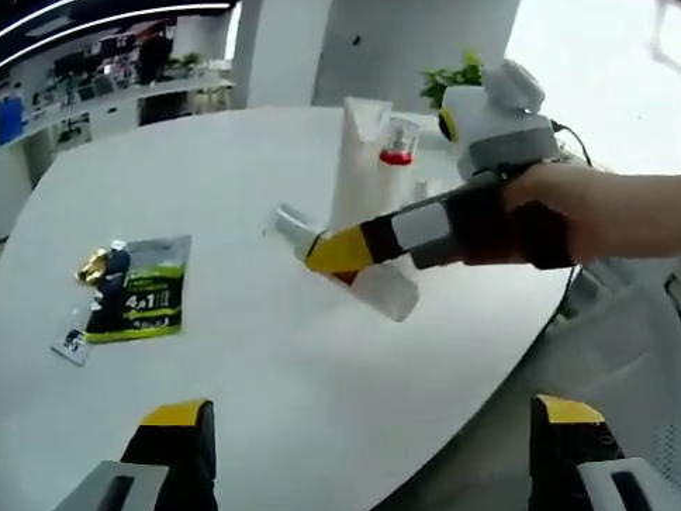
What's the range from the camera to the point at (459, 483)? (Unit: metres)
Approximately 0.161 metres
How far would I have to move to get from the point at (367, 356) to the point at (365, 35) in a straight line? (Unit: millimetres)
Approximately 3383 millimetres
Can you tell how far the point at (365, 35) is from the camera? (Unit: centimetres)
Approximately 256.5 centimetres
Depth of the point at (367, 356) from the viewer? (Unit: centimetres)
Approximately 25.6 centimetres
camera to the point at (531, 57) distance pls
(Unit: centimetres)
Approximately 160.6 centimetres
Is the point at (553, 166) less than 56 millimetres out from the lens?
No
